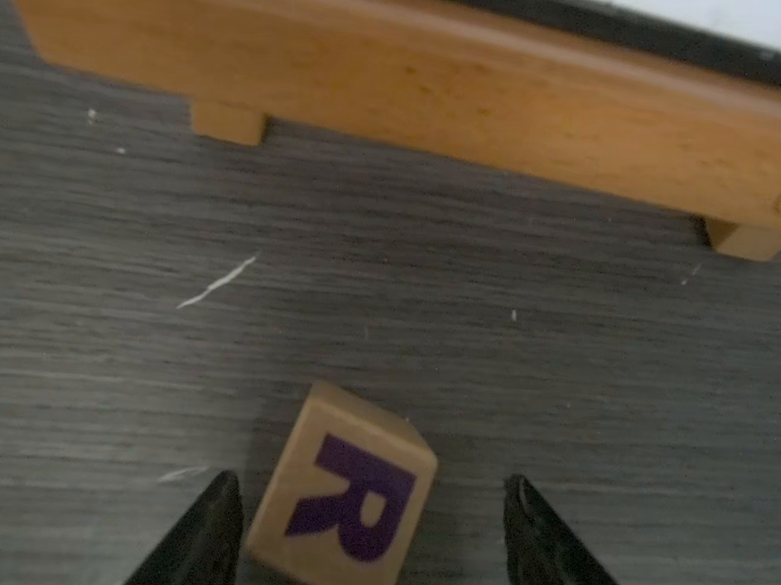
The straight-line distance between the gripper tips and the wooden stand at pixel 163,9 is 10.1 cm.
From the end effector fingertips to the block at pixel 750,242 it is 12.2 cm.
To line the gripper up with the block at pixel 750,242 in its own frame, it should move 10.5 cm right and 4.0 cm up.
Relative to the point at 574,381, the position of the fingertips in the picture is lower.
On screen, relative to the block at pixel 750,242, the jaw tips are lower.
